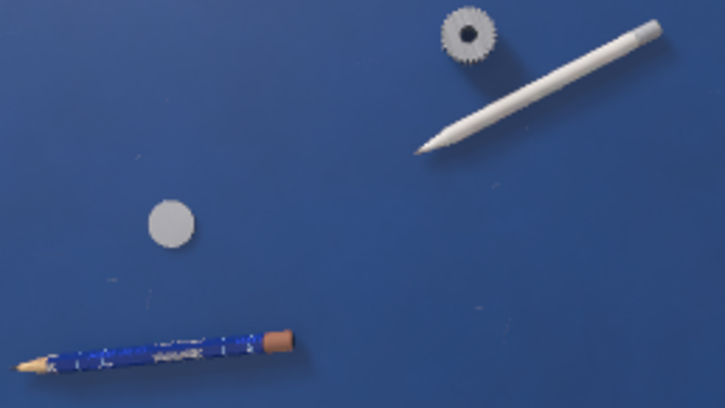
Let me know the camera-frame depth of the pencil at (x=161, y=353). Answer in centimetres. 35.4 cm
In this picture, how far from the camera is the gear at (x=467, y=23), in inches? 12.7 in
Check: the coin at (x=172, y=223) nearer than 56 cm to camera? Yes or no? yes
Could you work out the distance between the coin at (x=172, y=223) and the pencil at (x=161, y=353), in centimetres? 5.7 cm
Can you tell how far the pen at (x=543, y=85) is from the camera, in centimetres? 32.8 cm
